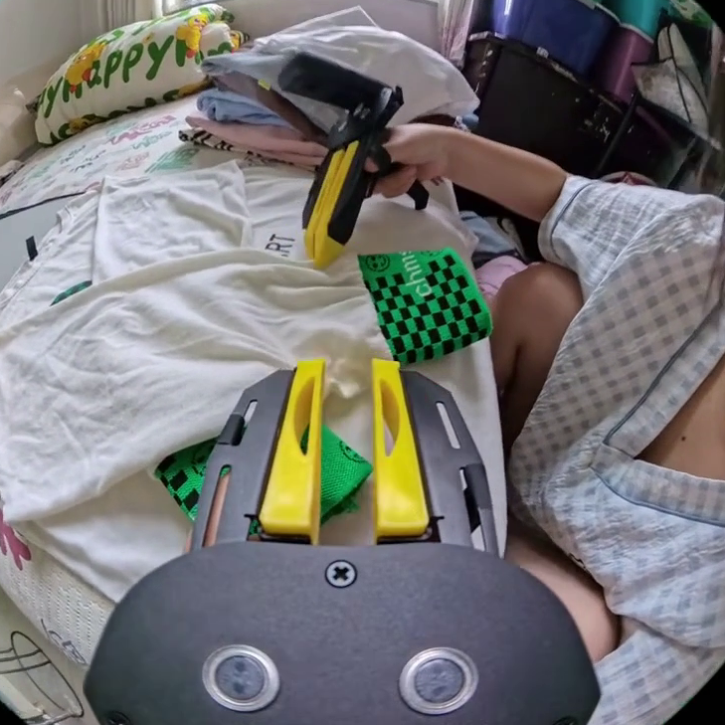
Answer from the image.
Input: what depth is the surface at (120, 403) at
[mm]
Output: 151 millimeters
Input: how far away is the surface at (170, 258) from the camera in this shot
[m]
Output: 0.209 meters
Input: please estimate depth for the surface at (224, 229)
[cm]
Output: 23.2 centimeters
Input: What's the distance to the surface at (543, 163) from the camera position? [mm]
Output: 241 millimeters
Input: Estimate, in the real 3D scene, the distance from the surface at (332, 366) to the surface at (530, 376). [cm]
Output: 34.0 centimeters
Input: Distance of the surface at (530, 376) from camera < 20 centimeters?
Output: nope
